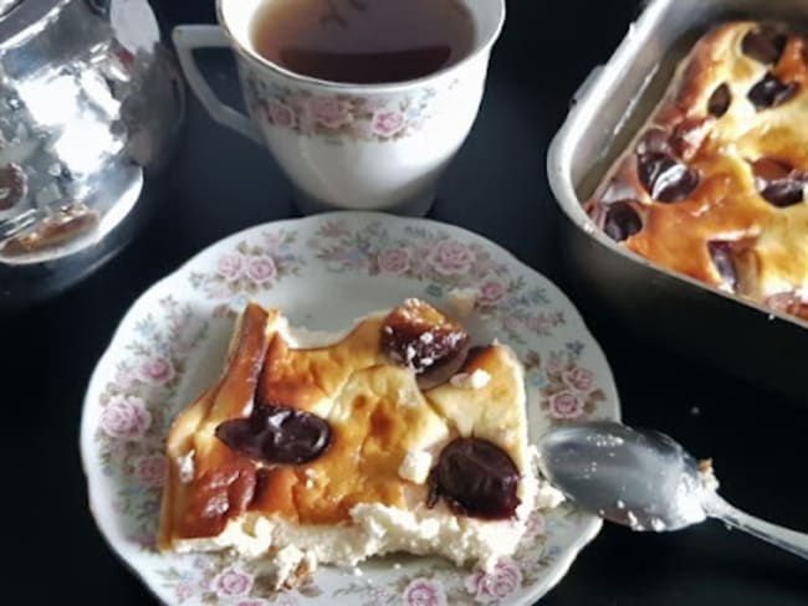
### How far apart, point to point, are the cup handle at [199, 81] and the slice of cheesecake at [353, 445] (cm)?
14.2 centimeters

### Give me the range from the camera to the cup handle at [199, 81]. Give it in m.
0.583 meters

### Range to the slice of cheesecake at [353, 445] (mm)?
507 millimeters

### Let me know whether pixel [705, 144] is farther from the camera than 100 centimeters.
no

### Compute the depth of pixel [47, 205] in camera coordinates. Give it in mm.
534 millimeters

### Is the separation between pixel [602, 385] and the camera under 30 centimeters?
no

